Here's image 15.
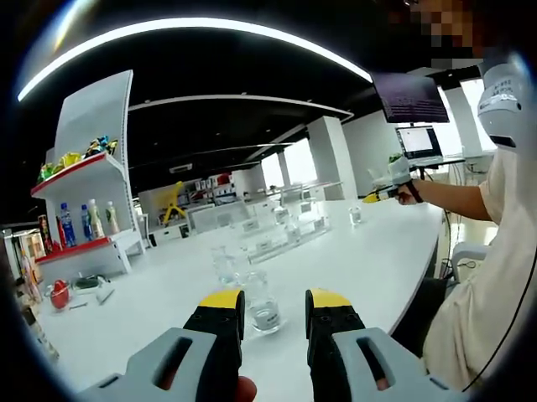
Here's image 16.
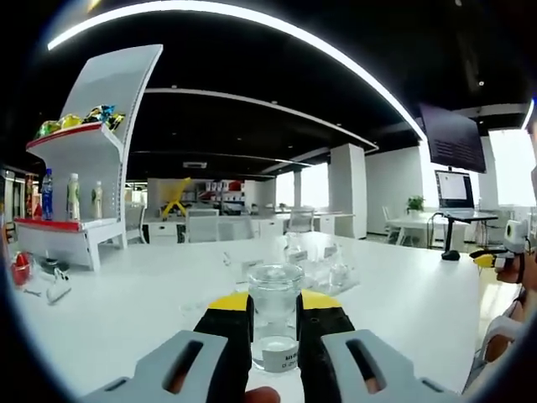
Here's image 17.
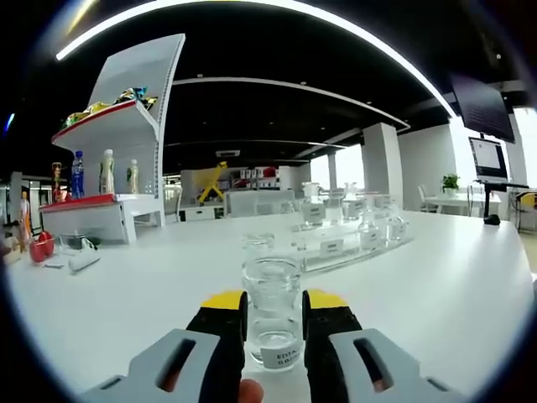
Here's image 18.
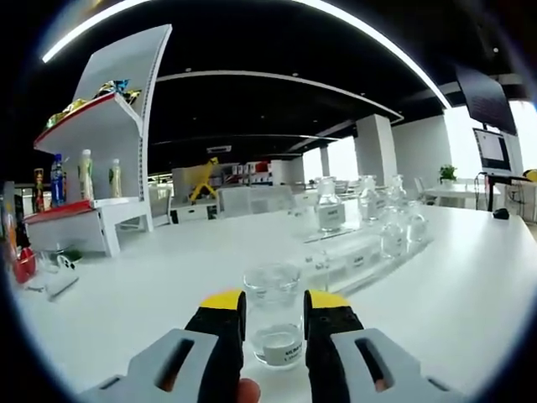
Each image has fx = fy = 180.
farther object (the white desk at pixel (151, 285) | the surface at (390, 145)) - the surface at (390, 145)
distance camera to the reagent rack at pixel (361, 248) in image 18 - 9.1 in
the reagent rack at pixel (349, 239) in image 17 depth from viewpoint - 12.4 in
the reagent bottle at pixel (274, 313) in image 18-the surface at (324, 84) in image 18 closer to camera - the reagent bottle at pixel (274, 313) in image 18
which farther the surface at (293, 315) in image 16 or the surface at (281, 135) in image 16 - the surface at (281, 135) in image 16
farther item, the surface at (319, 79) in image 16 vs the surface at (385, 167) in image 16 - the surface at (385, 167) in image 16
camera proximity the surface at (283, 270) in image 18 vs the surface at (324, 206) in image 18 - the surface at (283, 270) in image 18
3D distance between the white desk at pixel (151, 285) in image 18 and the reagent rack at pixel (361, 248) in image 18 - 14.0 in
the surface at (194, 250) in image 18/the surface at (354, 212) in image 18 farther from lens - the surface at (194, 250) in image 18
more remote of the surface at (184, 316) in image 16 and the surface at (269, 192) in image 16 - the surface at (269, 192) in image 16
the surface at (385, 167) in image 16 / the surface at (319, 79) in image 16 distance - 143.6 in
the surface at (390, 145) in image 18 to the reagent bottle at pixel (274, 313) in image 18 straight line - 195.1 in
